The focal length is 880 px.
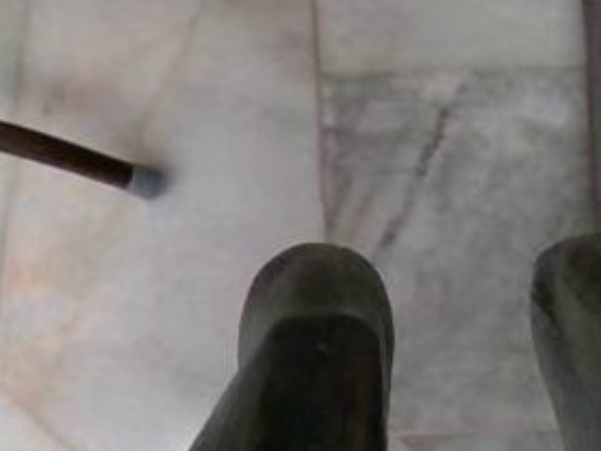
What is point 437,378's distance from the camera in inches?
25.51

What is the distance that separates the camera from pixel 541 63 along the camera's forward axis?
0.703 m

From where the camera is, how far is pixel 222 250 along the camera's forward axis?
0.683m

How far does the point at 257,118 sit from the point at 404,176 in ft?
0.412

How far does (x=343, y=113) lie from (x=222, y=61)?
107mm

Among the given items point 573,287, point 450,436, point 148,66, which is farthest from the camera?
point 148,66

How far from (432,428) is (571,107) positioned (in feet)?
0.901

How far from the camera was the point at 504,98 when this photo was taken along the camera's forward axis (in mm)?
698

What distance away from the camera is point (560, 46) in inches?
27.77

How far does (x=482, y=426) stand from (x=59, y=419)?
0.316 metres

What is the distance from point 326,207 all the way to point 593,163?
210 millimetres

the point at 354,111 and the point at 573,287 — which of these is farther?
the point at 354,111

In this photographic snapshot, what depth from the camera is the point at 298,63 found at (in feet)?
2.350

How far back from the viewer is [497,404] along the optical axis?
64.0 cm

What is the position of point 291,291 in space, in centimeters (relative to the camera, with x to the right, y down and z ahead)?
(-0.1, 0.7, 8.9)

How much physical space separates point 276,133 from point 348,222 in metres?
0.092

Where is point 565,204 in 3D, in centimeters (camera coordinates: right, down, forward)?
(20.6, -1.6, 67.3)

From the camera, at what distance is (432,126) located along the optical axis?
69.6cm

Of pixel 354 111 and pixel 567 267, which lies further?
pixel 354 111

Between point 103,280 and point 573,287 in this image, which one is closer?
point 573,287

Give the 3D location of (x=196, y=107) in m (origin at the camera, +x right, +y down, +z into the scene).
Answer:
(-0.081, -0.093, 0.713)

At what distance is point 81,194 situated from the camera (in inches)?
27.59

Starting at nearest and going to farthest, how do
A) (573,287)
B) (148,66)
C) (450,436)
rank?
(573,287)
(450,436)
(148,66)
